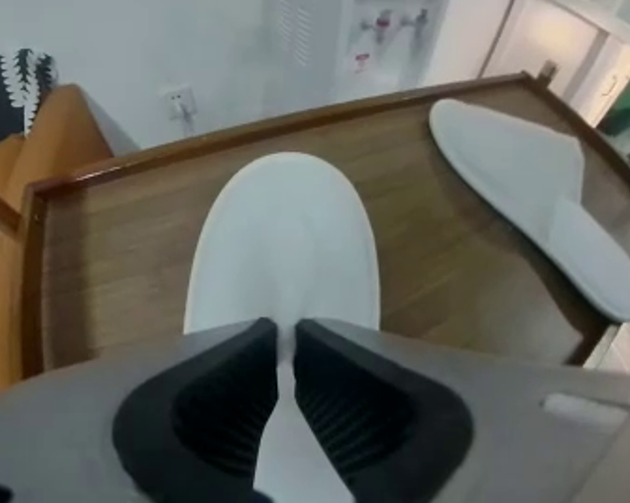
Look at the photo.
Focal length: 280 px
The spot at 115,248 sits 17.6 centimeters from the camera.
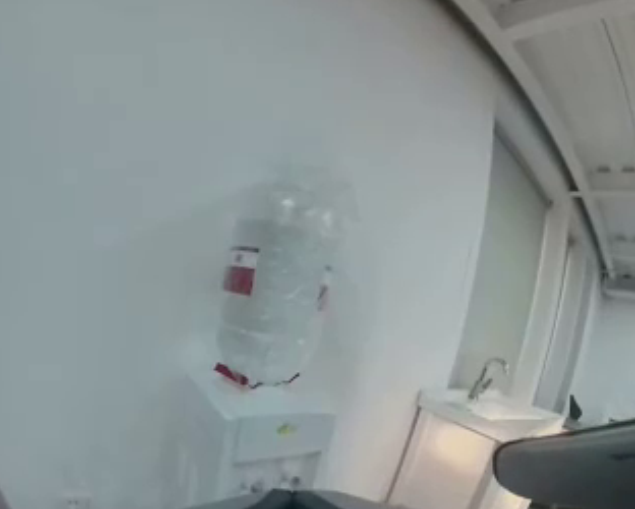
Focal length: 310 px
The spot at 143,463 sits 62.4 centimeters from the camera.
